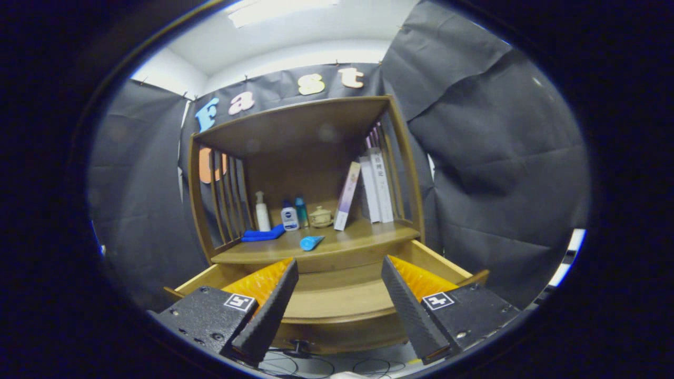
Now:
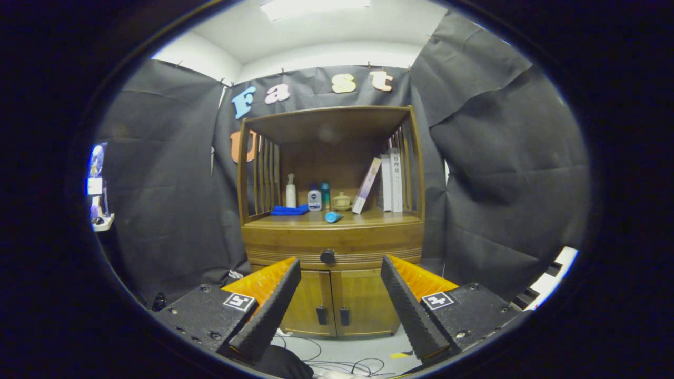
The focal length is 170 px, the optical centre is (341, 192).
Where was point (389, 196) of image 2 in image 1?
[375, 205]
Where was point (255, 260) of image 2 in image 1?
hidden
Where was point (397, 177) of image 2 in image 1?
[382, 181]
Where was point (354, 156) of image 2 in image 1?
[328, 163]
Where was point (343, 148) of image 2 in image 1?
[317, 155]
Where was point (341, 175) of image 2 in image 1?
[316, 187]
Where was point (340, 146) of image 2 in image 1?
[314, 153]
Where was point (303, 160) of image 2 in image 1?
[276, 173]
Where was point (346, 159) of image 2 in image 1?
[322, 167]
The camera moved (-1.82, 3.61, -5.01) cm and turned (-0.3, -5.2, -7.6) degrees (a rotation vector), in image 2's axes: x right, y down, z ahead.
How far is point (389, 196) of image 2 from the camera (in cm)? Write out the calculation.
Match in image 1: (375, 205)
Lens distortion: small
With the camera's turn undone = (375, 205) rotated by (0.3, 5.2, 7.6) degrees = (389, 210)
Disparity in y = 210 - 196 = 14 px
Pixels from centre = 210 - 192 = 18 px
Depth = (focal length · move down - pixels from centre · move ahead) / disparity = (170 · 3.61 - 18 · (-5.01)) / 14 = (613.7 - (-90.18)) / 14 = 703.88 / 14 = 50.3 cm
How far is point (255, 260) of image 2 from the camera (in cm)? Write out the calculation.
Match in image 1: hidden, so can't triangulate
Estimated depth ≈ 34.9 cm
